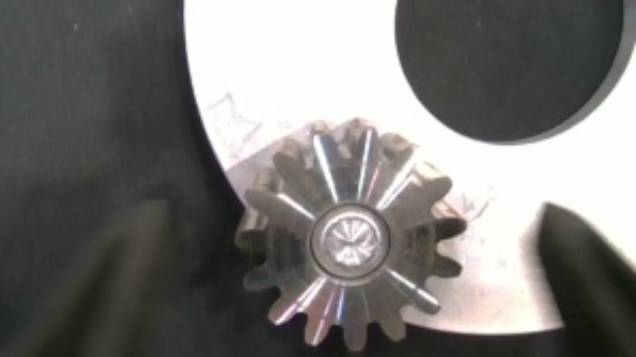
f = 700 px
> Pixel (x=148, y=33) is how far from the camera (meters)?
About 0.153 m
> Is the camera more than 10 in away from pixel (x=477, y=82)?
No
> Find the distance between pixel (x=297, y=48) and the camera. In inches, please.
About 5.8 in
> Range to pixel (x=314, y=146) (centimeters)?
About 12.3 cm
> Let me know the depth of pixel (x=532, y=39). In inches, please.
About 6.1 in
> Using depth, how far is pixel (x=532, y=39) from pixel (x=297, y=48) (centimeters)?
About 5.1 cm
